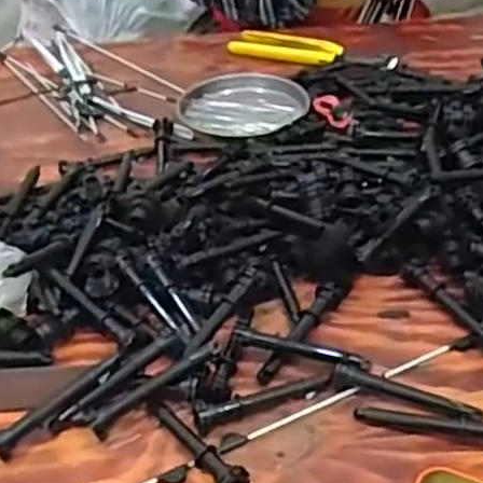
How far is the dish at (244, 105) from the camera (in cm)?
77.6
